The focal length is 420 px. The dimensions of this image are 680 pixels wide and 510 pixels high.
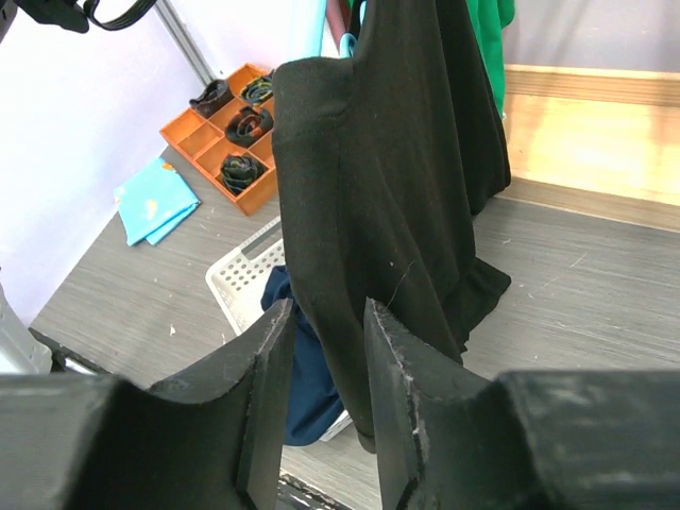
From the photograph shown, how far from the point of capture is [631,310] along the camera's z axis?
49.3cm

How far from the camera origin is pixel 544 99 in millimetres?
694

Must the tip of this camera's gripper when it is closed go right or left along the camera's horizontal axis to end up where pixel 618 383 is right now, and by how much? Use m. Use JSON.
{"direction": "right", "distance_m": 0.025}

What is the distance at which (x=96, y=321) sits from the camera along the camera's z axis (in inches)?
29.20

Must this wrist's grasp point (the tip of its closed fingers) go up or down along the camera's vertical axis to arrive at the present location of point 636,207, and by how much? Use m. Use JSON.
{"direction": "up", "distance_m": 0.084}

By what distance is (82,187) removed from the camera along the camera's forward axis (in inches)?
34.41

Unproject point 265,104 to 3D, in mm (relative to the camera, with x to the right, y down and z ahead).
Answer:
(-140, -315, 844)

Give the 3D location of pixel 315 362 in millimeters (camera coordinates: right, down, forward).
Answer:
(-21, 113, 459)

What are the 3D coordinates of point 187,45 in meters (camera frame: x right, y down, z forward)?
(-0.353, -0.517, 0.996)

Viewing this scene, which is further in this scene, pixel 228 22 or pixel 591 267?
pixel 228 22

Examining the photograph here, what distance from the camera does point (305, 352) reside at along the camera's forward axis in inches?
18.05

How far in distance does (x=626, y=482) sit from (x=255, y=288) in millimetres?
649

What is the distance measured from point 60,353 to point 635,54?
1057 millimetres

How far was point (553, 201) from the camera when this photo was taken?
58.1 cm

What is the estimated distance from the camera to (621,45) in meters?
0.62

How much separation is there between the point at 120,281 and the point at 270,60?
1.909ft

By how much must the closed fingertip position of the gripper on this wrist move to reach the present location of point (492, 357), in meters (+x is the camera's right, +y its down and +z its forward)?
(0.197, 0.103, 0.363)

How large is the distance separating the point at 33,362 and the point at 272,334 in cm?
54.4

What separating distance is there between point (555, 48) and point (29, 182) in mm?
968

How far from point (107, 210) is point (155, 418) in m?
1.01

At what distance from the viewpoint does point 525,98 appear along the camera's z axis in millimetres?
709

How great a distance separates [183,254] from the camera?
2.504 feet

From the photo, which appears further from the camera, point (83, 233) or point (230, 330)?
point (83, 233)

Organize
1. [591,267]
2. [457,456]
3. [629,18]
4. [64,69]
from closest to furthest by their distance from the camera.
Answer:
1. [457,456]
2. [591,267]
3. [629,18]
4. [64,69]

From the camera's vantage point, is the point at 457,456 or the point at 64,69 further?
the point at 64,69

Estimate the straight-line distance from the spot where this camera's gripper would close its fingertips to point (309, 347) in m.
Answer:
0.32

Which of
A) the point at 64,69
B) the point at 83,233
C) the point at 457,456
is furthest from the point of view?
the point at 83,233
